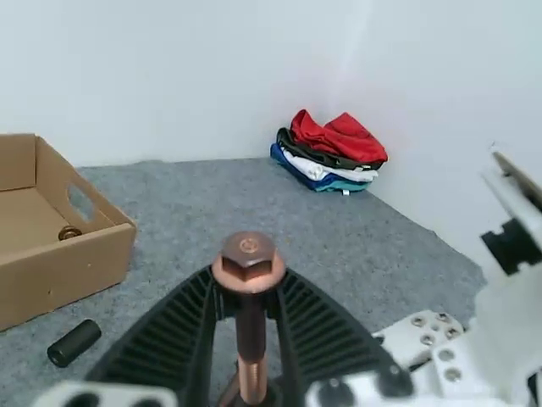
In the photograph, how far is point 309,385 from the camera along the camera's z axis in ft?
0.254

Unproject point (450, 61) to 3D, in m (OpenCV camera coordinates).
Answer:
(0.302, -0.226, 0.622)

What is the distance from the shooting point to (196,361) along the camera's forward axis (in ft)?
0.287

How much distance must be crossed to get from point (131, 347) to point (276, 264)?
0.158 ft

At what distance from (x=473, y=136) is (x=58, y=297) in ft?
2.002

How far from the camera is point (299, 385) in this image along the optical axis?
0.077 metres

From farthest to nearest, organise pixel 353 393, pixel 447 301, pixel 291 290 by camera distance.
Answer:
pixel 447 301
pixel 291 290
pixel 353 393

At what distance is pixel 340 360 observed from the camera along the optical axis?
0.275 feet

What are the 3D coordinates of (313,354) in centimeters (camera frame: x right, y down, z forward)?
(1.1, 3.4, 8.5)

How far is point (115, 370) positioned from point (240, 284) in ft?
0.139

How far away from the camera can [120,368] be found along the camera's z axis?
80 millimetres

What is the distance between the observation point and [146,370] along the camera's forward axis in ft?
0.266

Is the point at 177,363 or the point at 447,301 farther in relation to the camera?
the point at 447,301

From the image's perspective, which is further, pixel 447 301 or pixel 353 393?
pixel 447 301

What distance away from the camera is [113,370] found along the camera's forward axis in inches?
3.11

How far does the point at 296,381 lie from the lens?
7.8 cm

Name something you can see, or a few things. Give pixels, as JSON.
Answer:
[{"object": "copper bolt", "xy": [247, 259]}]
